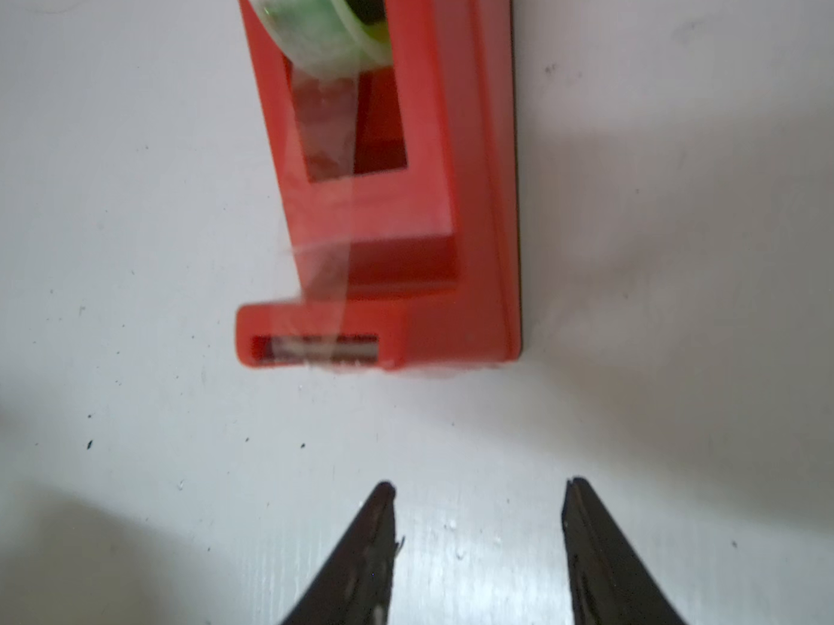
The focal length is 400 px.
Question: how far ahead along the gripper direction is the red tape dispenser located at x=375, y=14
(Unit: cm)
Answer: 5.2 cm

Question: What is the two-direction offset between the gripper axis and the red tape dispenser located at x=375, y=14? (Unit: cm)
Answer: left: 2.4 cm, up: 9.8 cm

